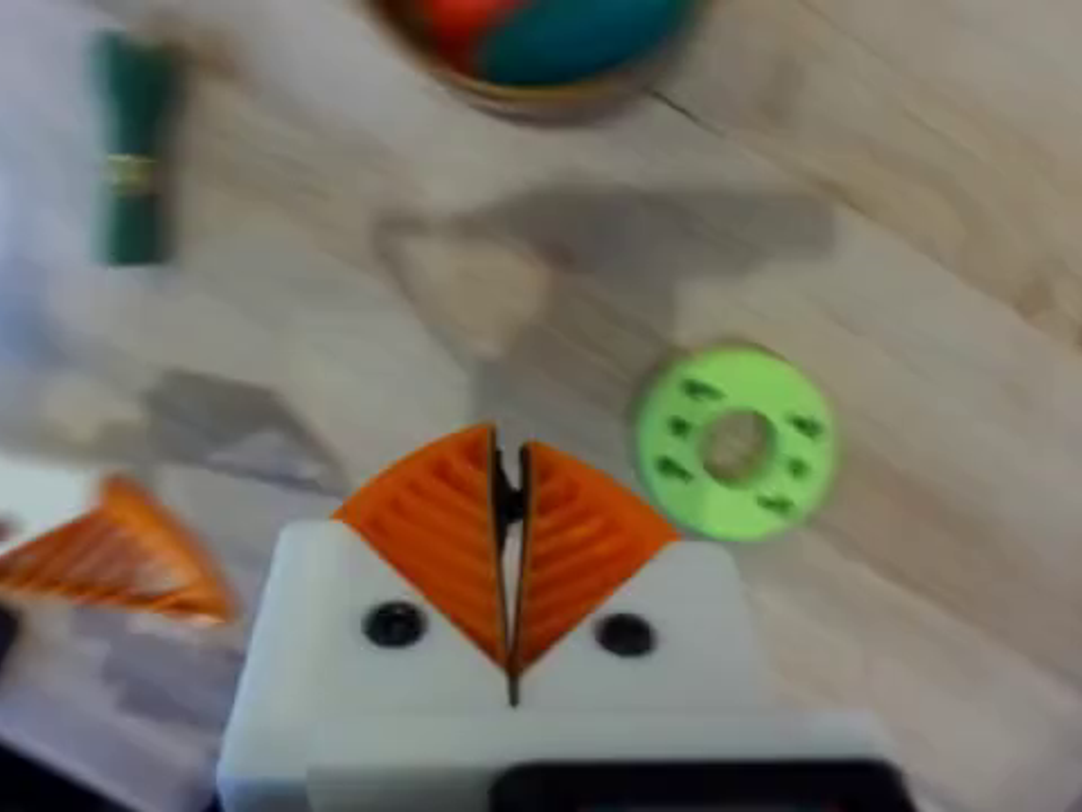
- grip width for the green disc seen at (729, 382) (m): 0.092
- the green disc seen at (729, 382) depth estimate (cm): 37.8
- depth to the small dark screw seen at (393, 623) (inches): 5.3
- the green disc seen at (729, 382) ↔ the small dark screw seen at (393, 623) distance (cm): 27.6
